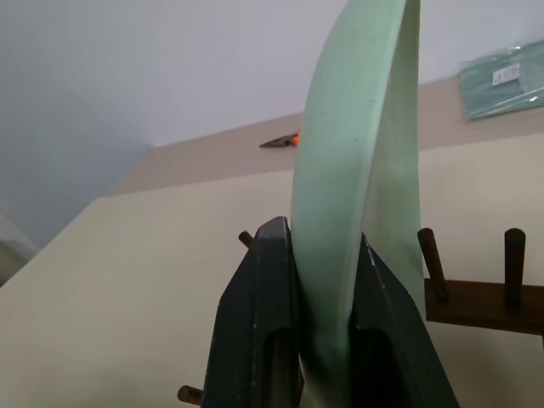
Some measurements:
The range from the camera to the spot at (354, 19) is 6.8cm.
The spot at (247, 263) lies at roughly 7.0cm from the camera.
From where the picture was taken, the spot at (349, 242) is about 6.1cm away.
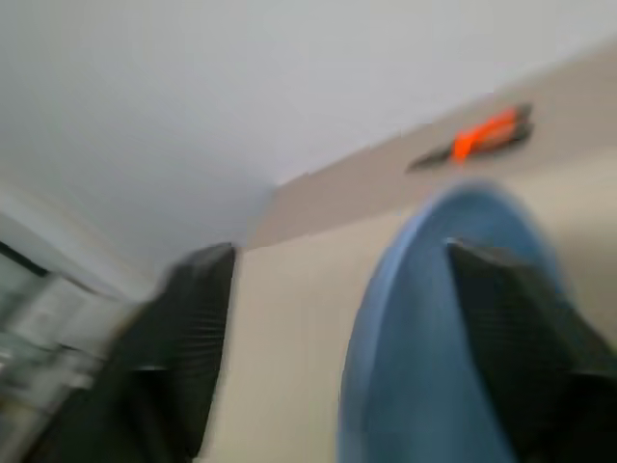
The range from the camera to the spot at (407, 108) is 59.3cm.
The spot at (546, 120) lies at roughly 40.4cm from the camera.
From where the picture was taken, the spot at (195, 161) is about 88.9cm away.
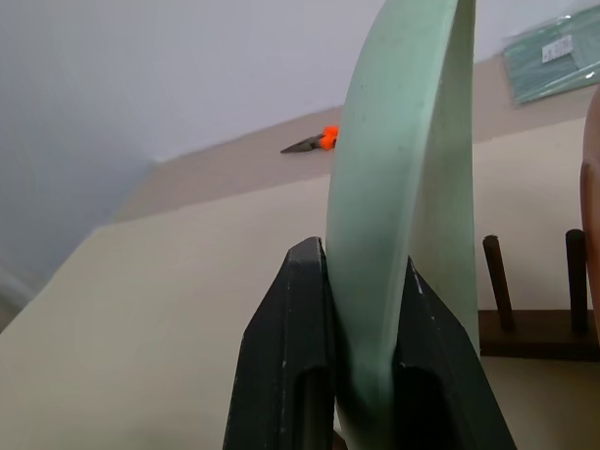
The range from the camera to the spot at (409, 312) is 6.4cm.
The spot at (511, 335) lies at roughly 22.9cm from the camera.
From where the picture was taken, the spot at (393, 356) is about 6.1cm away.
